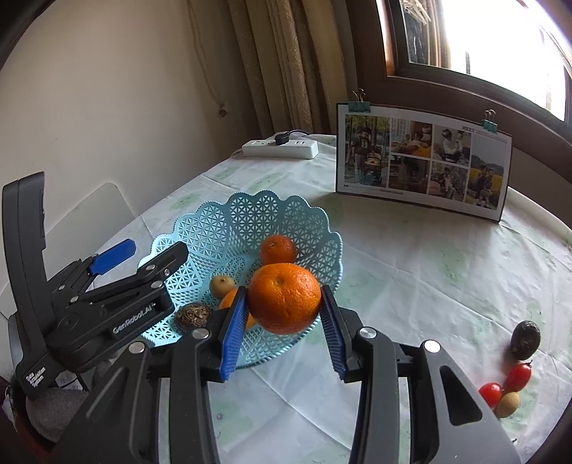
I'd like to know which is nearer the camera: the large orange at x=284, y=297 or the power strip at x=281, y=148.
That's the large orange.
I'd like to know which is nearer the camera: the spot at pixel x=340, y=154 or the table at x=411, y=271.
That's the table at x=411, y=271.
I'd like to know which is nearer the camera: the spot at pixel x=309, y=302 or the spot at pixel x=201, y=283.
That's the spot at pixel x=309, y=302.
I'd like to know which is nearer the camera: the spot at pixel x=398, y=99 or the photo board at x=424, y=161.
That's the photo board at x=424, y=161.
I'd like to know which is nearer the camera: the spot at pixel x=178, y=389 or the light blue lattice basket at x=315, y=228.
That's the spot at pixel x=178, y=389.
